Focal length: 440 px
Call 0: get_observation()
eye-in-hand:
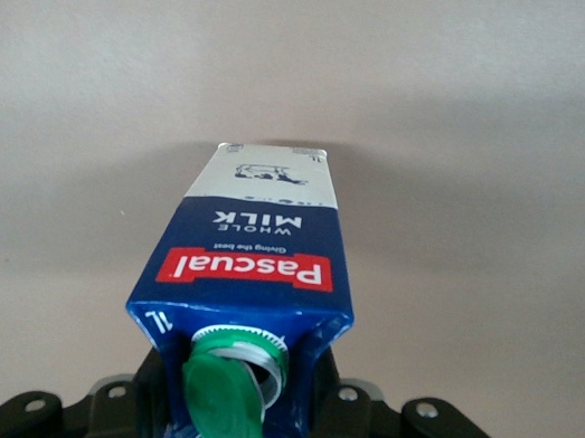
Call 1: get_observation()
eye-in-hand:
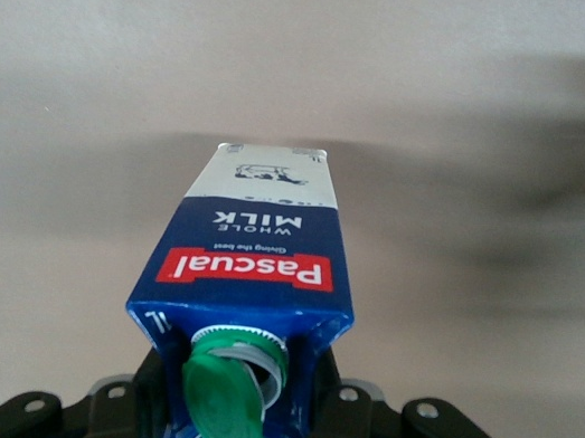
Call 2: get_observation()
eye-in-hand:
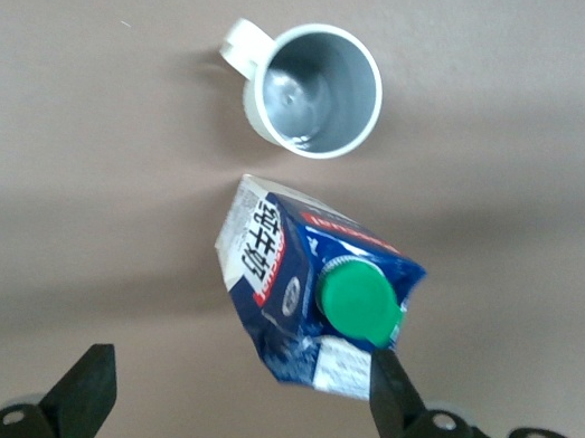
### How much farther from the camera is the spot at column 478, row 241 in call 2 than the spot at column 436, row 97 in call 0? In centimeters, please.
7.2

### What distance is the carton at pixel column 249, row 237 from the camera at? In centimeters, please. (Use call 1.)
16.0

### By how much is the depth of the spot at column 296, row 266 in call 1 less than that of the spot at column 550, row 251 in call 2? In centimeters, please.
30.8

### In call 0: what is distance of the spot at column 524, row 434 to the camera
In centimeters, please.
46.3

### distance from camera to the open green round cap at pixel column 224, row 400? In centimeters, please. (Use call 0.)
11.9

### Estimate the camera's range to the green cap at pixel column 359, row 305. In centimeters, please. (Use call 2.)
19.3

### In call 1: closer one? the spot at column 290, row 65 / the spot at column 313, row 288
spot at column 313, row 288

